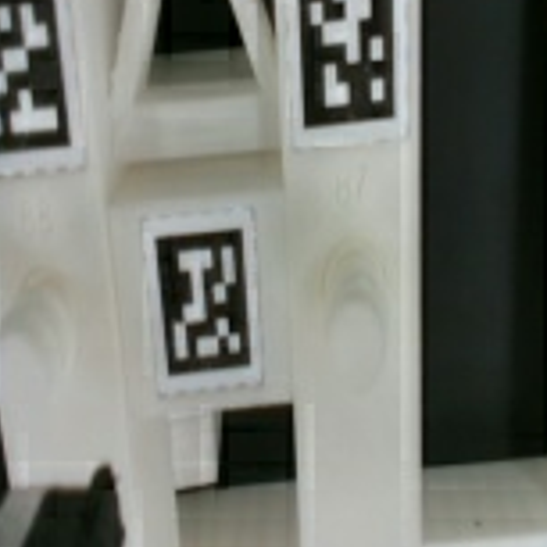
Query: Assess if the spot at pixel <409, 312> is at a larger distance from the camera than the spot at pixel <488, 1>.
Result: No
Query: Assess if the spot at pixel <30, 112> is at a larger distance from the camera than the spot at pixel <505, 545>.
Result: No
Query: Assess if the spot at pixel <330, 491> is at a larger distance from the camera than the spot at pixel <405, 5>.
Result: Yes
